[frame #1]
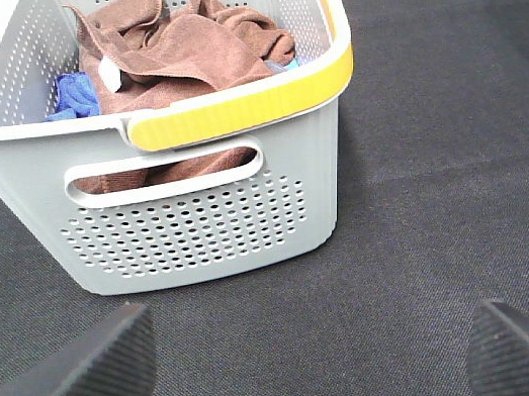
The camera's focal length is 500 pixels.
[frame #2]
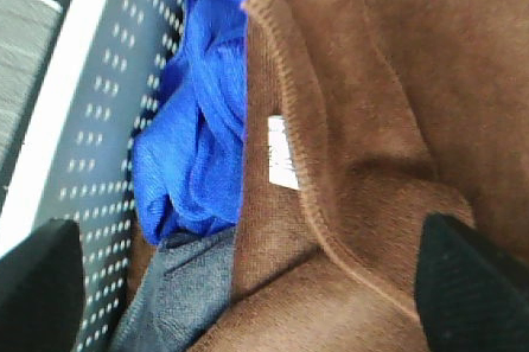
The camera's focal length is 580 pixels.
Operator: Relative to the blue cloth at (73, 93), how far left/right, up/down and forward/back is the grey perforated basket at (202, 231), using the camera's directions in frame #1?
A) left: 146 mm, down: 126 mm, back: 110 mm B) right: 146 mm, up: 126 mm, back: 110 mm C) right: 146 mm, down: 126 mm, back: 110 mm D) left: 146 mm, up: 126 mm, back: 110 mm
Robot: C
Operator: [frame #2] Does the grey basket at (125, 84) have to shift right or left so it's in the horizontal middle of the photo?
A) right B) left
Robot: A
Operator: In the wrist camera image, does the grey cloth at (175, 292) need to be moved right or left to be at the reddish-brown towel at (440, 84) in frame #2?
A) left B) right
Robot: B
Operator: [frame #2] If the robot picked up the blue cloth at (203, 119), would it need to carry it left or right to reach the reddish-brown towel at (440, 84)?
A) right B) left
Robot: A
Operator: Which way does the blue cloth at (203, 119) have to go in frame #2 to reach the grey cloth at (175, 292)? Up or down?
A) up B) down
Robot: B
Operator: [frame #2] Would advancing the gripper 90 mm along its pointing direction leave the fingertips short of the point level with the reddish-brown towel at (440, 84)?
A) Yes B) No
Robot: A
